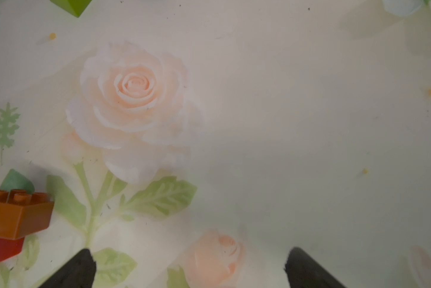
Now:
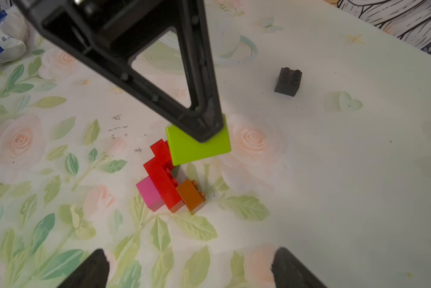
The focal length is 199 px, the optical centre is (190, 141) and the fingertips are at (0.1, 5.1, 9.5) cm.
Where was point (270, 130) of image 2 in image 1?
[154, 60]
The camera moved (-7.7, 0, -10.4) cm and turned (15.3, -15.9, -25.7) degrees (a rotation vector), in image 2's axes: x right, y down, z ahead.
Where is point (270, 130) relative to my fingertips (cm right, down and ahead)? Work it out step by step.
In image 1: (154, 60)
Lens distortion: small
Corrected for the turn = (154, 60) rotated by (-15.3, 15.9, 25.7) degrees = (234, 120)
Shift in x = 234 - 270 = -36 px
Pixels from centre = 234 - 190 = 44 px
Depth = (focal length × move right - pixels from centre × move ahead) / shift = (199 × (-7.7) - 44 × (-10.4)) / (-36) = (-1532.3 - (-457.6)) / (-36) = -1074.7 / (-36) = 29.9 cm
Right of the camera = (x - centre x) × depth / focal length = (270 - 190) × 29.9 / 199 = 12.0 cm
Down from the camera = (y - centre y) × depth / focal length = (130 - 141) × 29.9 / 199 = -1.7 cm
From the fingertips = (right, down, depth) - fingertips = (12.0, -1.7, 29.9) - (0.1, 5.1, 9.5) = (11.9, -6.8, 20.4) cm
Between the fingers? no
